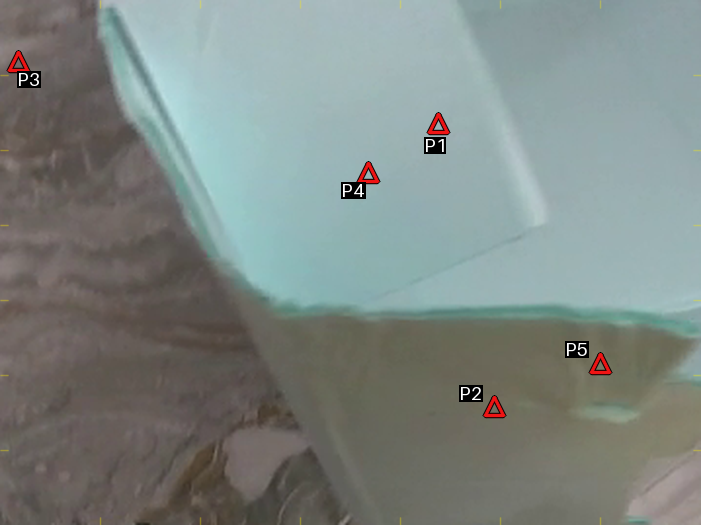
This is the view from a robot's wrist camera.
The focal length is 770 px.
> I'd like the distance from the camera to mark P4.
roughly 0.092 metres
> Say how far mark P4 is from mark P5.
roughly 0.036 metres
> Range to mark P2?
roughly 0.080 metres
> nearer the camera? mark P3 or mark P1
mark P1
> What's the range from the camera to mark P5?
roughly 0.069 metres
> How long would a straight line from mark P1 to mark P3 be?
roughly 0.270 metres
